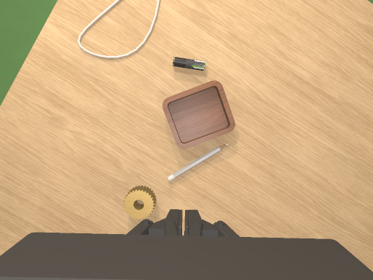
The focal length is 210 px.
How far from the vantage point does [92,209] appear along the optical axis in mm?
370

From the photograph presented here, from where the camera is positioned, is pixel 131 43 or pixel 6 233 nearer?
pixel 131 43

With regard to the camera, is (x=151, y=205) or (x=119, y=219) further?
(x=119, y=219)

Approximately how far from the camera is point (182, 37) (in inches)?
13.45

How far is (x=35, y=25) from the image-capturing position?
41.24 inches

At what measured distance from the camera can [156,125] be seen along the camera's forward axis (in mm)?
356

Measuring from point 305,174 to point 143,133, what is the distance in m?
0.283

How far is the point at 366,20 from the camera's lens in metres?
0.339

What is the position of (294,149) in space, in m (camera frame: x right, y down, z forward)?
(0.180, 0.015, 0.360)

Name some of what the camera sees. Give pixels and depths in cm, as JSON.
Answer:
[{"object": "gear", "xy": [137, 207], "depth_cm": 35.4}, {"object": "tray", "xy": [199, 114], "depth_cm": 35.1}, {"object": "battery", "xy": [189, 63], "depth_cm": 33.2}, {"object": "pencil", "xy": [196, 163], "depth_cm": 35.4}]

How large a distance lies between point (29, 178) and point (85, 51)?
0.769 ft

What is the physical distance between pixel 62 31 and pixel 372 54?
0.497 meters

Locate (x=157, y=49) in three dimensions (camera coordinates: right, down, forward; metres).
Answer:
(-0.047, -0.144, 0.344)

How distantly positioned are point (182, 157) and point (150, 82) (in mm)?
133

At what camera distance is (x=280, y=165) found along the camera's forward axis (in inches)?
14.28

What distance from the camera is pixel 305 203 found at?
0.369m

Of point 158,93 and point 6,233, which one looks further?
point 6,233

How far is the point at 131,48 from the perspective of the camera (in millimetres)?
343
